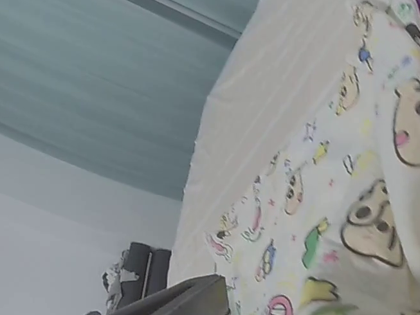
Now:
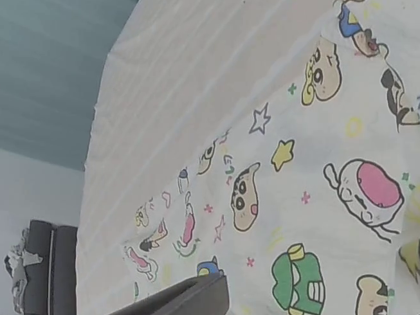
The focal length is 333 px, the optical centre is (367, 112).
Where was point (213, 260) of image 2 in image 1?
[271, 241]
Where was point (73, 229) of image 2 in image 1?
[167, 250]
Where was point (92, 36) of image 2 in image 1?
[193, 80]
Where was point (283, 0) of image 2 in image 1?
[332, 39]
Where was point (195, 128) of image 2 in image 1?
[268, 144]
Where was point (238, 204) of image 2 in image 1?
[290, 194]
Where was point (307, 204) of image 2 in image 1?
[332, 187]
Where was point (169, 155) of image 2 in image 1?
[250, 168]
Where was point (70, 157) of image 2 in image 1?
[172, 188]
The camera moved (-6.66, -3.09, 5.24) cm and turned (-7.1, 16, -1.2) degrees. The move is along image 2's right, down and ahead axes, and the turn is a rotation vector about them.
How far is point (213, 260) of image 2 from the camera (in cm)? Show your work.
Same point in image 1: (271, 241)
Lens distortion: too large to triangulate
Depth ≈ 25.6 cm
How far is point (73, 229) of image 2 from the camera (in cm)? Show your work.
Same point in image 1: (167, 250)
Lens distortion: too large to triangulate
Depth ≈ 164.0 cm
